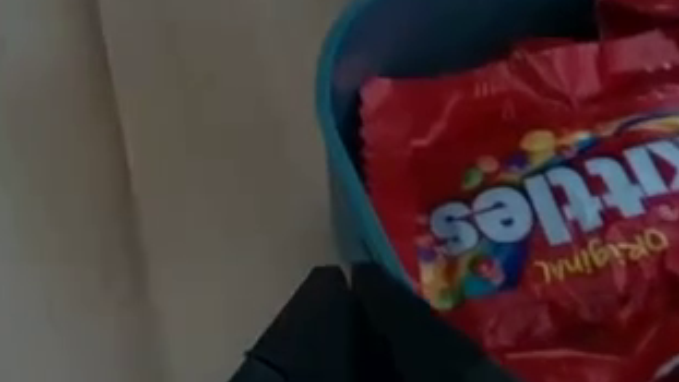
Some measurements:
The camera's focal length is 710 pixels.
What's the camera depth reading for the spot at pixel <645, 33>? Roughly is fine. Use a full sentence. The spot at pixel <645, 33> has a depth from the camera of 144 mm.
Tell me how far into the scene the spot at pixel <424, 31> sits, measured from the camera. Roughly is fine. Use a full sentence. From where the picture was taken, the spot at pixel <424, 31> is about 141 mm away.
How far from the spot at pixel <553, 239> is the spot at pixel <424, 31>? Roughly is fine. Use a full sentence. The distance of the spot at pixel <424, 31> from the spot at pixel <553, 239> is about 47 mm.
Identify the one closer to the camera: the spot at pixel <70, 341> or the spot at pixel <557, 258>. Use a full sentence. Between the spot at pixel <70, 341> and the spot at pixel <557, 258>, the one more in the foreground is the spot at pixel <557, 258>.
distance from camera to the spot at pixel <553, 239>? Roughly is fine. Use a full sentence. The estimated depth of the spot at pixel <553, 239> from the camera is 124 mm.
